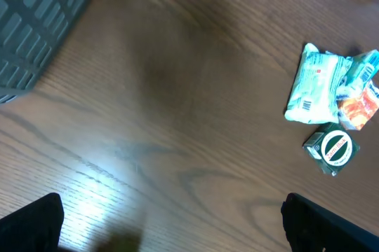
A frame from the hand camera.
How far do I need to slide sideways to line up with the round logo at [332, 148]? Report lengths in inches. The left-right offset of the round logo at [332, 148] with respect to the end effector is 10 inches right.
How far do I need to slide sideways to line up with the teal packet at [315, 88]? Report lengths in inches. The left-right offset of the teal packet at [315, 88] with respect to the end effector is 9 inches right.
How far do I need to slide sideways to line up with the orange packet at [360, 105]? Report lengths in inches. The left-right offset of the orange packet at [360, 105] with respect to the end effector is 12 inches right.
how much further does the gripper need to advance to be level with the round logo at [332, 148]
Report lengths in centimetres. In the gripper's forward direction, the gap from the tips to the round logo at [332, 148] measures 23 centimetres.
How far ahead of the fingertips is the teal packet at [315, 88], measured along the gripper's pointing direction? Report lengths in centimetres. For the fingertips to be even with the teal packet at [315, 88], the arm must advance 26 centimetres.
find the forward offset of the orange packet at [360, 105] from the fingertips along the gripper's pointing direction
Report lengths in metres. Along where the gripper points, the separation between its tips and the orange packet at [360, 105] is 0.26 metres.
